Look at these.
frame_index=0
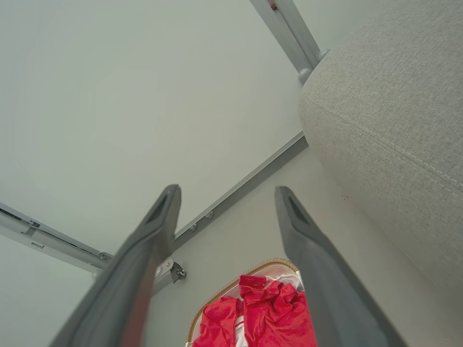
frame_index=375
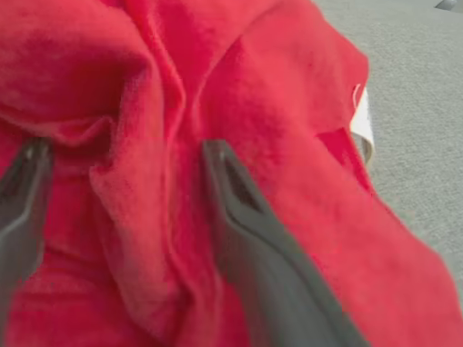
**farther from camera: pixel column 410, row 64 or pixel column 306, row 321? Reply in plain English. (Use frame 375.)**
The more distant is pixel column 410, row 64.

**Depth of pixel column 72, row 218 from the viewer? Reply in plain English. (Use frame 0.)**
0.841 m, roughly.

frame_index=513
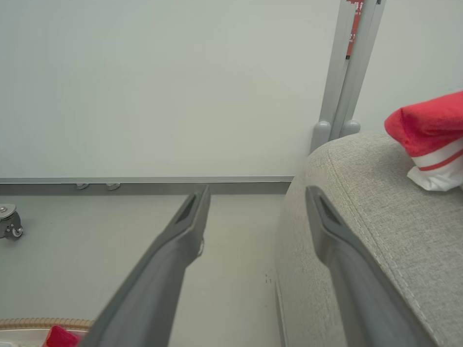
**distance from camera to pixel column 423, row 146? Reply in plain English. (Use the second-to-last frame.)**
0.269 m or so.

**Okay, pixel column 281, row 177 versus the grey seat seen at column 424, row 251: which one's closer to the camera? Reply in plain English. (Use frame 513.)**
The closer one is the grey seat seen at column 424, row 251.

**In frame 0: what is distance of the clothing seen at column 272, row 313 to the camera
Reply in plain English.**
It's about 0.452 m away.

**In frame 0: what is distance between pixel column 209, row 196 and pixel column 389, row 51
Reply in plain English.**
Around 0.689 m.

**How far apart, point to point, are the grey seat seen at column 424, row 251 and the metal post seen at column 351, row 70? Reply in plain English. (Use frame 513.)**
Around 0.470 m.

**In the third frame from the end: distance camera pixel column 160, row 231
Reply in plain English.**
It's 0.083 m away.

